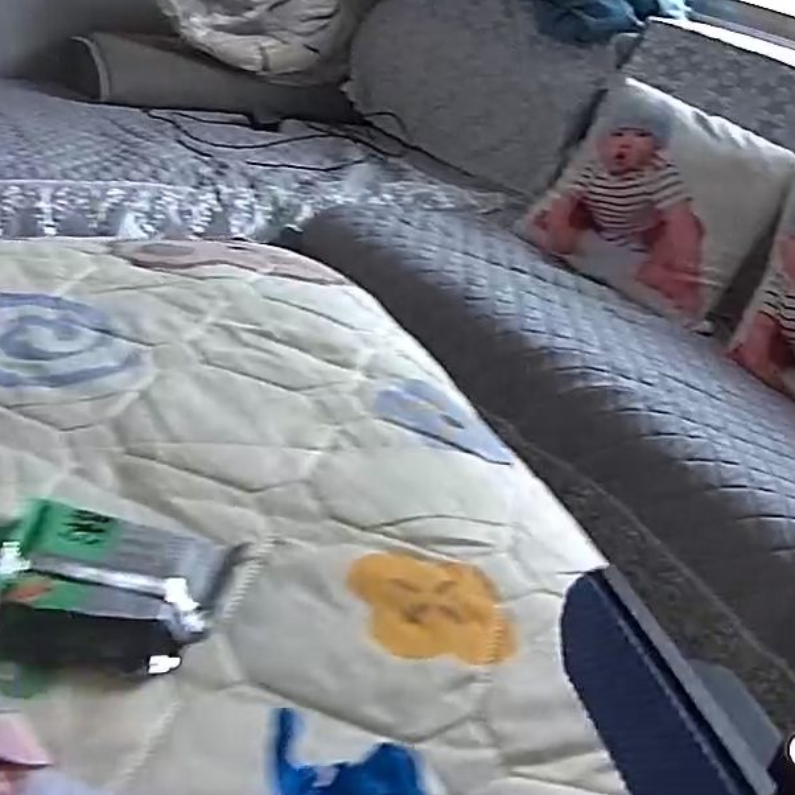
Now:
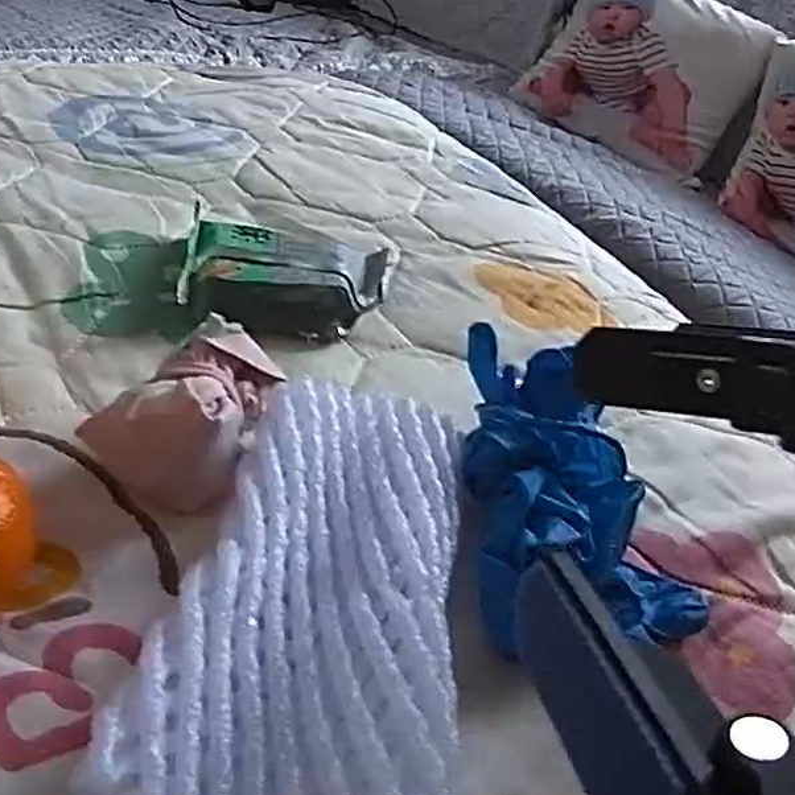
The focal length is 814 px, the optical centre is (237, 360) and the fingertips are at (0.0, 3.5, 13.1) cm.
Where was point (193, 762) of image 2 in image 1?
out of view
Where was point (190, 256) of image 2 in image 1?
[11, 559]
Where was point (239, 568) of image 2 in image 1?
out of view
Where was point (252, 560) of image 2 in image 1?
out of view
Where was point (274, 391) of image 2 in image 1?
[23, 784]
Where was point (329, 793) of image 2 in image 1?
out of view
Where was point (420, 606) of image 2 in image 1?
out of view
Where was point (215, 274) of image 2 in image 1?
[21, 596]
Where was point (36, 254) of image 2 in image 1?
out of view
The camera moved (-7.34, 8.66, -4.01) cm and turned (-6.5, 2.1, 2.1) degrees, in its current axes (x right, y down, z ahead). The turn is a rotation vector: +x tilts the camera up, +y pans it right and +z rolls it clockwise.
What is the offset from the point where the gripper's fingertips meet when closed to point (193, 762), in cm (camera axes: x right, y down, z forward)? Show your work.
Same point in image 1: out of view, so can't triangulate
Estimated depth ≈ 13.4 cm
Right of the camera ≈ -0.8 cm
Down from the camera ≈ 7.3 cm
From the fingertips = (right, down, depth) - fingertips = (-0.8, 7.3, 13.4) - (0.0, 3.5, 13.1) = (-0.8, 3.8, 0.3) cm
Between the fingers? no
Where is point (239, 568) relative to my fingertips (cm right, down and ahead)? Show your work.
Same point in image 1: out of view, so can't triangulate
Estimated depth ≈ 17.7 cm
Right of the camera = (x - centre x) * depth / focal length = (239 - 237) * 17.7 / 814 = 0.0 cm
Down from the camera = (y - centre y) * depth / focal length = (568 - 360) * 17.7 / 814 = 4.5 cm
From the fingertips = (right, down, depth) - fingertips = (0.0, 4.5, 17.7) - (0.0, 3.5, 13.1) = (0.0, 1.0, 4.6) cm
Between the fingers? no
